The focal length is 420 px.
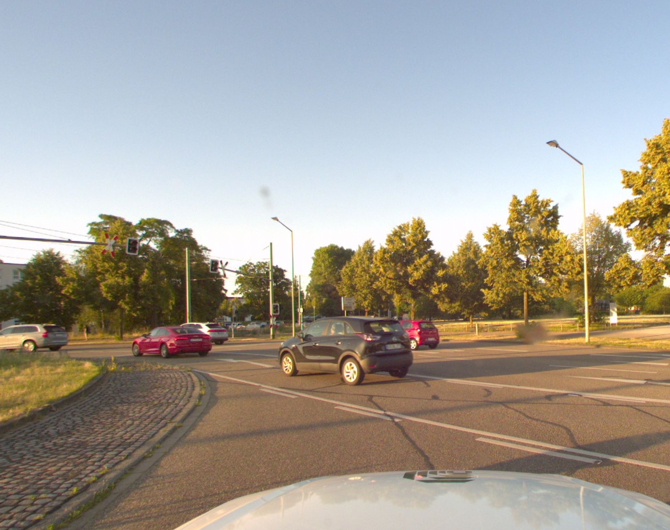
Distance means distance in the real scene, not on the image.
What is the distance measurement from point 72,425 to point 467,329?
33.5 metres

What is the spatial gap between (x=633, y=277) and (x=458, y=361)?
11582 mm

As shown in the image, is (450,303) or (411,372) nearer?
(411,372)

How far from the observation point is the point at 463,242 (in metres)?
39.1

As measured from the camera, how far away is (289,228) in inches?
1567

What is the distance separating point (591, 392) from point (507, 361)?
595 centimetres

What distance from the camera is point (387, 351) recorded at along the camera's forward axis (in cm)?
914

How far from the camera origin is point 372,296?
44.5m

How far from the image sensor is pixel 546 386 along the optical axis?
816cm

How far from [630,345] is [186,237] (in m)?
50.4

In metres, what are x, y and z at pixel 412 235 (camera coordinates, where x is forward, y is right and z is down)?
(32.62, 6.20, -2.24)

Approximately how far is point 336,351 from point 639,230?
16.0m

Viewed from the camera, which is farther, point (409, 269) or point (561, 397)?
point (409, 269)

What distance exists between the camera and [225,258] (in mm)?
35525

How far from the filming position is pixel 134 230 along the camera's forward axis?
167 ft

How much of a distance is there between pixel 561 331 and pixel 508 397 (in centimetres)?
2562

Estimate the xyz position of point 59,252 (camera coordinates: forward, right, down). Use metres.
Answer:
(56.39, -29.83, -0.97)

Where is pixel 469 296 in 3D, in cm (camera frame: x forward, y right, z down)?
(3707, 1253, 278)

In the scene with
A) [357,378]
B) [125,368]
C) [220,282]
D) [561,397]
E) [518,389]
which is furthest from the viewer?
[220,282]

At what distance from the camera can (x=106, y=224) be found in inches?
2059

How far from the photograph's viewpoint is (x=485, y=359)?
1425 centimetres

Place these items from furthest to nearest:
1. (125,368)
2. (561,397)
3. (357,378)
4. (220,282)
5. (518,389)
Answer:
(220,282)
(125,368)
(357,378)
(518,389)
(561,397)

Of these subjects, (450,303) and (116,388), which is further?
(450,303)
